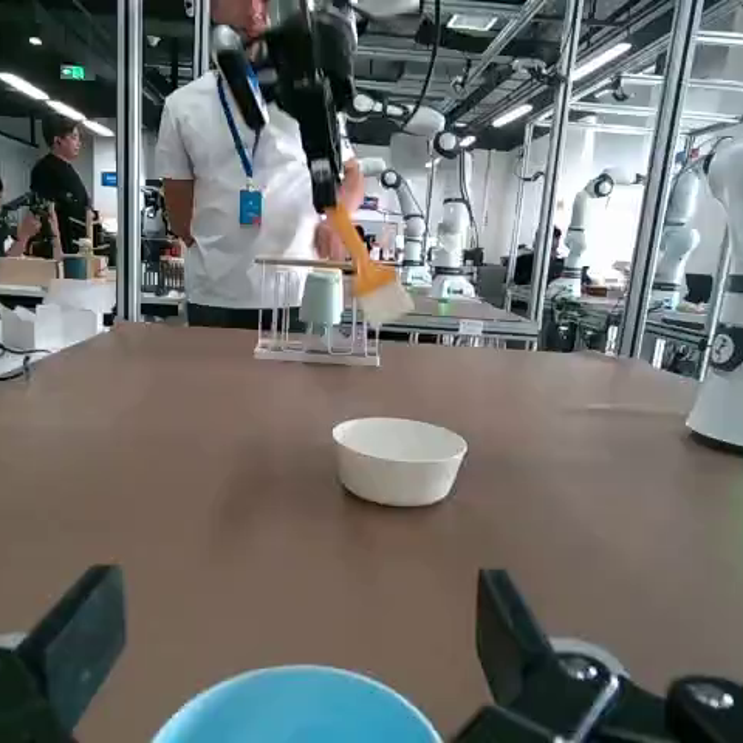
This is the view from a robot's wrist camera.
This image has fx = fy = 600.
To get the tool pointing straight at the blue cup at pixel (290,703), which way do I go and by how much? A rough figure will do.

Left by 5 mm, then down by 44 mm

How deep is the blue cup at pixel (290,703) relative to the fingertips, in the gripper's pointing direction? A rough figure will do.

10 mm

